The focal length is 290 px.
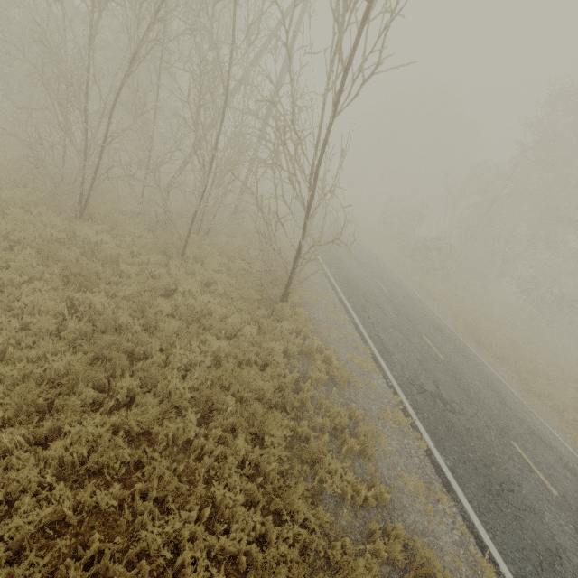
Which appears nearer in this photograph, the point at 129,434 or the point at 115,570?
the point at 115,570

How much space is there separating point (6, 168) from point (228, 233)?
8178 millimetres

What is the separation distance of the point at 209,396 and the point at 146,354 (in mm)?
2013

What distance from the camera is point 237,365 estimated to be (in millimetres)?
7199

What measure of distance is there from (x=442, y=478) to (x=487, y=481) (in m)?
1.38

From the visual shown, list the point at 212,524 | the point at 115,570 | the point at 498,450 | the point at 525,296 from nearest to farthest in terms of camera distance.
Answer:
the point at 115,570 → the point at 212,524 → the point at 498,450 → the point at 525,296

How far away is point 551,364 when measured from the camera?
691 inches

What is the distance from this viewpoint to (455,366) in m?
11.9

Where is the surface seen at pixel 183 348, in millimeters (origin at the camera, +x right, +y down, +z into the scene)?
(-2494, 1402, 6852)

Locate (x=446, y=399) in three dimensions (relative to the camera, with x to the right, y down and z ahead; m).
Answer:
(5.22, 3.67, 9.58)

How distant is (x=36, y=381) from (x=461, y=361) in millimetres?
14229

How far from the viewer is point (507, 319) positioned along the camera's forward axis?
2342 centimetres

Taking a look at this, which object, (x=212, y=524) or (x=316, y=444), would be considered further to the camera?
(x=316, y=444)

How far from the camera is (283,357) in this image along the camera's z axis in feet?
27.8

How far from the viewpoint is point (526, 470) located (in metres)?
8.20

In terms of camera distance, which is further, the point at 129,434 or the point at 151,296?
the point at 151,296

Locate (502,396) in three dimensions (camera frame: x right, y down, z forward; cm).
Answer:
(854, 428, 1155)

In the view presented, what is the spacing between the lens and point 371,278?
17.0 meters

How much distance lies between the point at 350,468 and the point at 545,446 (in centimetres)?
819

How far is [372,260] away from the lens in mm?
20703

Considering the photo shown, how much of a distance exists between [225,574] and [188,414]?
2419mm

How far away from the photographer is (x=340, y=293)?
13570 millimetres

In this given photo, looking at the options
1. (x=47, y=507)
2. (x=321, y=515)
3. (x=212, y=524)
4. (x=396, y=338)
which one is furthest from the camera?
(x=396, y=338)
